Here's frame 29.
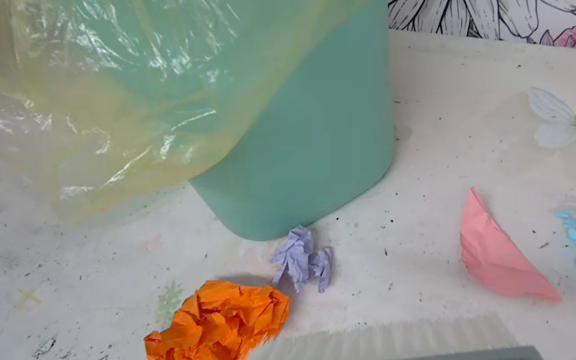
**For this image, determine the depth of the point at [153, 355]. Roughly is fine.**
About 352 millimeters

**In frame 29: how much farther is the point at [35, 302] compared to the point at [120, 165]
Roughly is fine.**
About 217 millimeters

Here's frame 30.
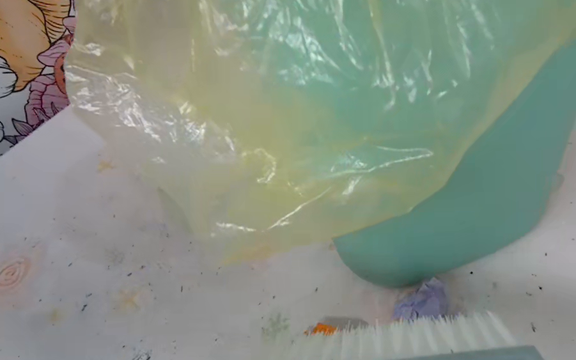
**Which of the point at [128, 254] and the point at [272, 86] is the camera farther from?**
The point at [128, 254]

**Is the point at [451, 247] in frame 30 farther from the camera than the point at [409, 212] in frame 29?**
No

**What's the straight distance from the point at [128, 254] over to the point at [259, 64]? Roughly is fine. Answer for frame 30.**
About 350 millimeters

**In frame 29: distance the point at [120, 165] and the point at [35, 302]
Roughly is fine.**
About 283 millimeters

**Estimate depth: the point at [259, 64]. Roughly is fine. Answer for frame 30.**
About 132 millimeters

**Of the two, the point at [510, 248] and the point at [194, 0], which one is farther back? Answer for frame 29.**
The point at [510, 248]

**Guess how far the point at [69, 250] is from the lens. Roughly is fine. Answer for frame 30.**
About 467 millimeters

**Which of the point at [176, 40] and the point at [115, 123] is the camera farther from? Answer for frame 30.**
The point at [115, 123]

